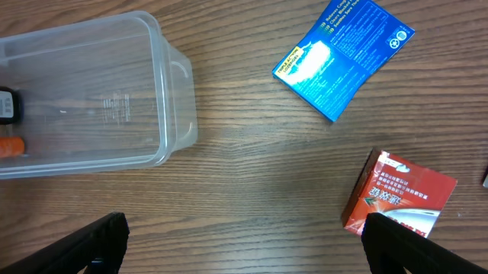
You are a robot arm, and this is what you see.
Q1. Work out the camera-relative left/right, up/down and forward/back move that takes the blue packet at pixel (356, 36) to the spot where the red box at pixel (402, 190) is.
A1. 0.040 m right, 0.146 m down and 0.006 m back

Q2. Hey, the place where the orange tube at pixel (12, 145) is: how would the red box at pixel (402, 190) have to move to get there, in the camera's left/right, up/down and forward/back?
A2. 0.465 m left, 0.037 m up and 0.109 m forward

